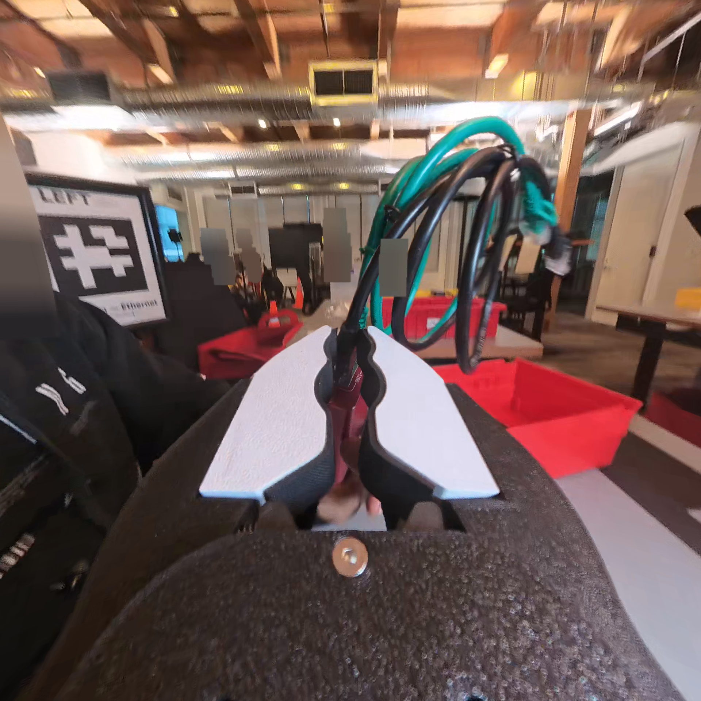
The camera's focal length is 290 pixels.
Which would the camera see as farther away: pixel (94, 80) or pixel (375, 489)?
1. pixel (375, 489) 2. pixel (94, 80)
2
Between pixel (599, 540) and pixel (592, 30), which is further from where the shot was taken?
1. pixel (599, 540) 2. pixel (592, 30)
2
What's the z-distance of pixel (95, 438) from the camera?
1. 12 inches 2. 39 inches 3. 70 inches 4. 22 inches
1
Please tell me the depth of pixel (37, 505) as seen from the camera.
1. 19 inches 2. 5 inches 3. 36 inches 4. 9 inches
4
